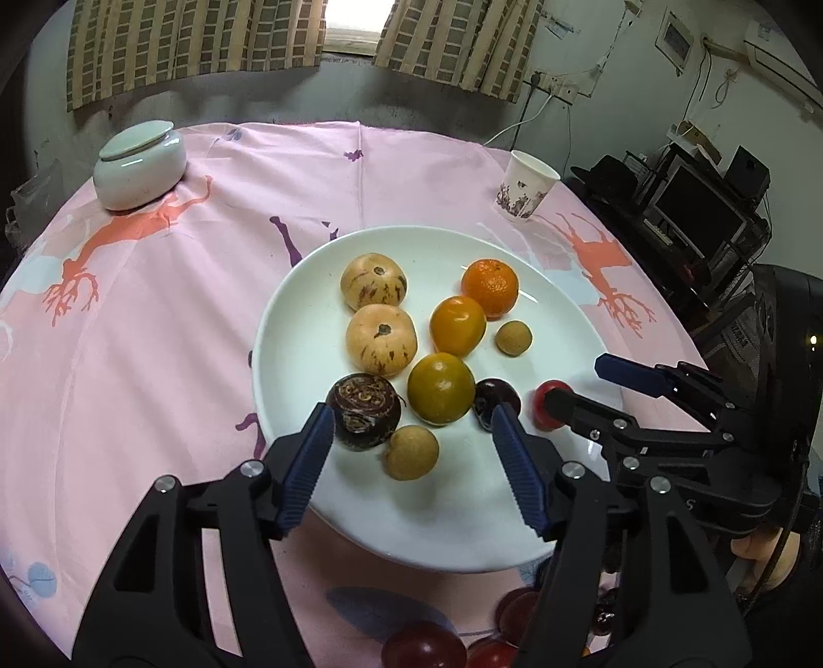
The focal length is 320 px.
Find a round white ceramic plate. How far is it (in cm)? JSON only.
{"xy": [455, 520], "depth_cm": 14.7}
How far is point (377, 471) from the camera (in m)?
0.16
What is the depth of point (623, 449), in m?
0.10
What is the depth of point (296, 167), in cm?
35.2
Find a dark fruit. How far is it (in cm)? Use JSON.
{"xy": [493, 390], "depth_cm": 18.1}
